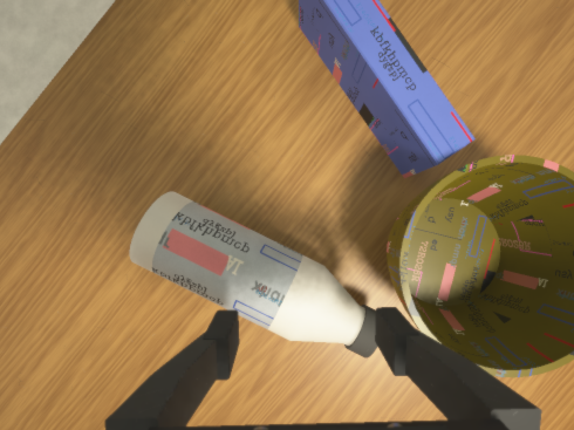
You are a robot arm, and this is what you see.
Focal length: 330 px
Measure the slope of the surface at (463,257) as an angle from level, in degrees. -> approx. 0 degrees
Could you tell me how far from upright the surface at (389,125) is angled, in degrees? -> approx. 0 degrees
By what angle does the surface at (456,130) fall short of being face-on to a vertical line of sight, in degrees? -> approx. 0 degrees
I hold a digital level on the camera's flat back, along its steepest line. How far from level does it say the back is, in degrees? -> approx. 2 degrees
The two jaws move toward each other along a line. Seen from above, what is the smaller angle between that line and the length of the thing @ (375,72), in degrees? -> approx. 56 degrees
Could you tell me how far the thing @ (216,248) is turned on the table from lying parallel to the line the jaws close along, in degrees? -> approx. 27 degrees
